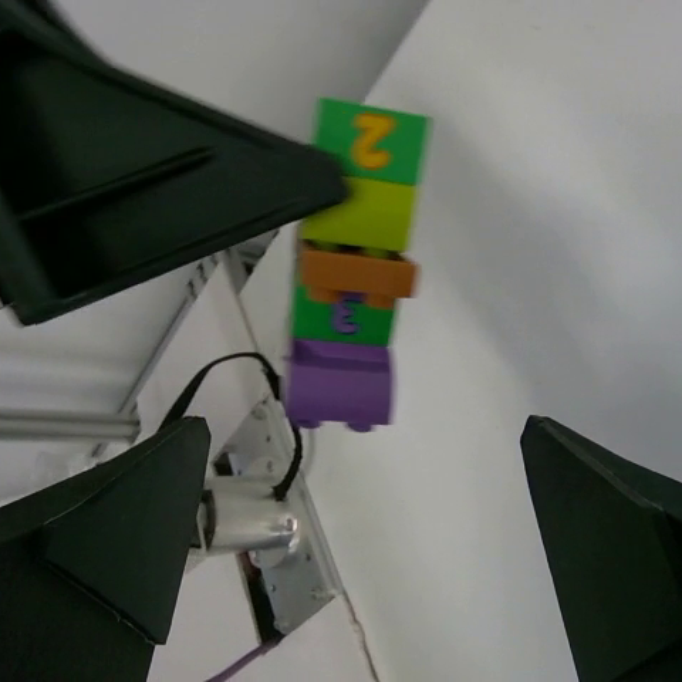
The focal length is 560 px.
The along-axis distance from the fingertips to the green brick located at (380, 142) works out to 0.062m.
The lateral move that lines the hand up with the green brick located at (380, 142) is 0.005m to the right.
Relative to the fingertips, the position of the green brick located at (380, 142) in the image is higher.
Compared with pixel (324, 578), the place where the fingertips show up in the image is higher.
